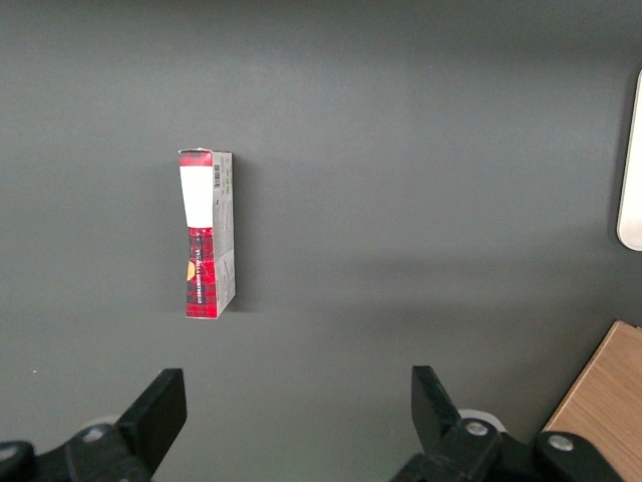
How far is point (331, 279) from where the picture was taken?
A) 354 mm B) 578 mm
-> B) 578 mm
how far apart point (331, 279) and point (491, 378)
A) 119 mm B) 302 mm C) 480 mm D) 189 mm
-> B) 302 mm
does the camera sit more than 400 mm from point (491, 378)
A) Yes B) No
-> A) Yes
